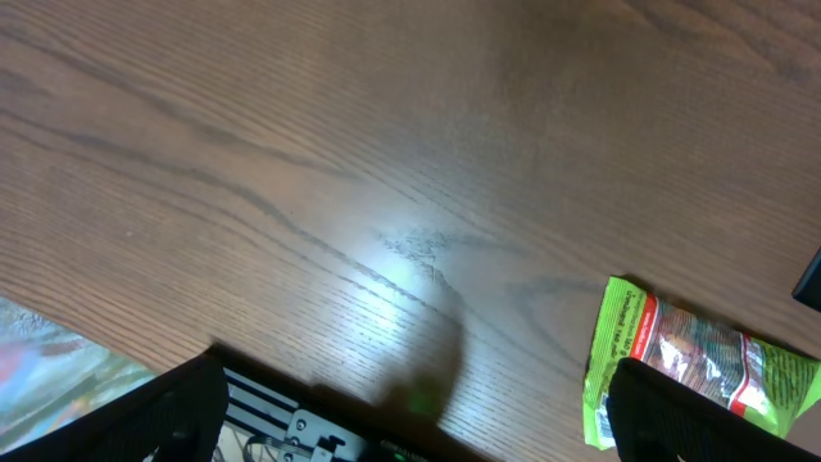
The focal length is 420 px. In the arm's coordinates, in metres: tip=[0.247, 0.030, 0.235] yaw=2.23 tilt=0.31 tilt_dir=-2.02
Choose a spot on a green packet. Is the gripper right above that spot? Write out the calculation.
Green packet: at (760, 379)
Going straight down, the gripper lands at: (455, 219)
Offset right in the picture: about 0.218 m
Offset up in the picture: about -0.102 m
Picture right, in the arm's axes = (cos(yaw), sin(yaw)) = (cos(2.23), sin(2.23)) = (-0.612, 0.790)
Picture up, in the arm's axes = (-sin(yaw), cos(yaw)) = (-0.790, -0.612)
Move = offset right * picture right + offset up * picture up = 0.218 * (-0.612, 0.790) + (-0.102) * (-0.790, -0.612) = (-0.053, 0.235) m
Target = tip + move = (0.247, 0.030) + (-0.053, 0.235) = (0.194, 0.265) m
Length of the move = sqrt((-0.053)^2 + 0.235^2) = 0.241 m
Lined up (within 0.02 m)? 0.241 >= 0.02, so no
